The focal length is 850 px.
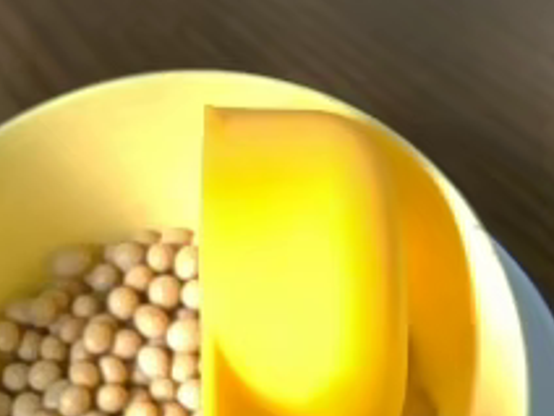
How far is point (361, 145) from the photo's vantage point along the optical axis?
5.16 inches

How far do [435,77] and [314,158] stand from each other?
14.4 cm

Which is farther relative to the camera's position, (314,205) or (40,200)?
(40,200)

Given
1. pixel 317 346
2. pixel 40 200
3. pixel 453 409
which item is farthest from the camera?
pixel 40 200

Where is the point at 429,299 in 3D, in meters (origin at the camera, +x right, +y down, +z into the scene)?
(0.027, 0.016, 0.153)

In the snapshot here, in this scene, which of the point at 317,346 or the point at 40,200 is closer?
the point at 317,346

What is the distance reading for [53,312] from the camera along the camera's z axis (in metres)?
0.180

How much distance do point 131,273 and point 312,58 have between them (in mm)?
114

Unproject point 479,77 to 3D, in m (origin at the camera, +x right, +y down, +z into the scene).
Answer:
(0.059, -0.038, 0.259)

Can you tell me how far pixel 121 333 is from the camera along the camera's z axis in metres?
0.175

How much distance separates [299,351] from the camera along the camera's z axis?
0.115m

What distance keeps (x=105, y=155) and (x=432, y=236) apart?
0.068m

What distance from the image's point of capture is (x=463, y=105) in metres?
0.255

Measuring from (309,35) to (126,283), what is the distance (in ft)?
0.407

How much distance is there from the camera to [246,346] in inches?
4.52

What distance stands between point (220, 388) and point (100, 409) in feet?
0.209

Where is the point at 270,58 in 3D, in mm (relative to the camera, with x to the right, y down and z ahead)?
(-3, -47, 272)

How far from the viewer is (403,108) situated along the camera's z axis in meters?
0.257

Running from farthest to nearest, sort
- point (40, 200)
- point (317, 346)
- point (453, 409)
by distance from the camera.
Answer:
point (40, 200) > point (453, 409) > point (317, 346)

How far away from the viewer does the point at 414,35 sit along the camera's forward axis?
27.0 centimetres

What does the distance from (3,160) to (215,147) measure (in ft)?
0.192

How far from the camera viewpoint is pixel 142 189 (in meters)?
0.180

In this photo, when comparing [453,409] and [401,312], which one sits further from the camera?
[453,409]
